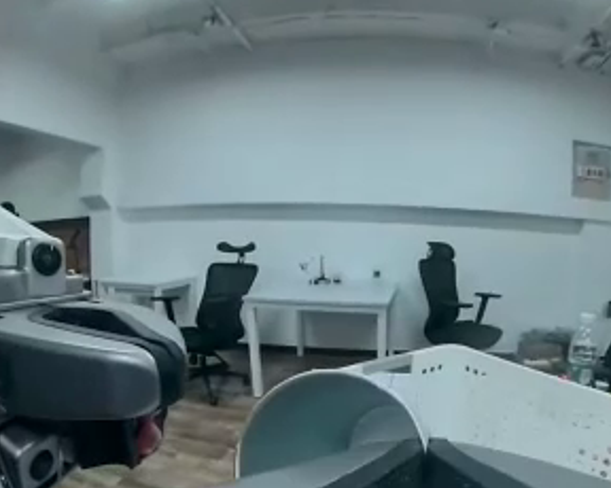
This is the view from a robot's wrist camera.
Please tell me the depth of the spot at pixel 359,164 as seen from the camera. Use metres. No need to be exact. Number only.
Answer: 2.9
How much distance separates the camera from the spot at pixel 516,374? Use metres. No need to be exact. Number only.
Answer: 0.3
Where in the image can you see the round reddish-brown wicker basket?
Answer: round reddish-brown wicker basket not found
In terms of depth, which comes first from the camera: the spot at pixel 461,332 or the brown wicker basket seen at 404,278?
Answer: no brown wicker basket visible
